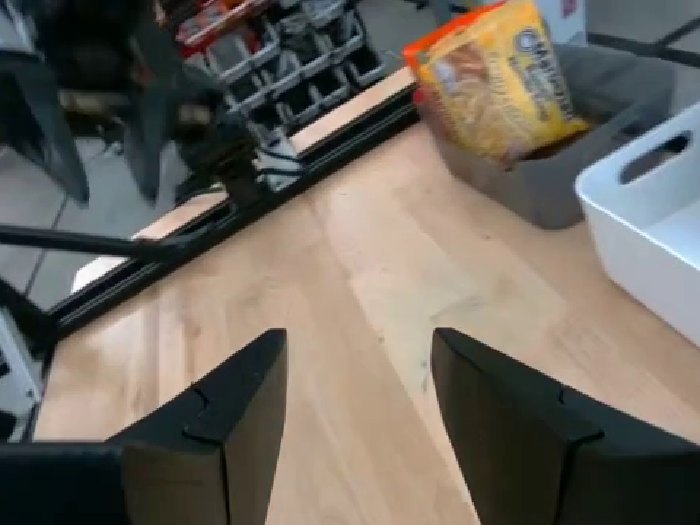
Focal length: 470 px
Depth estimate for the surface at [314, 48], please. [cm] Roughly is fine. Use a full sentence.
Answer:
The surface at [314, 48] has a depth from the camera of 215 cm.
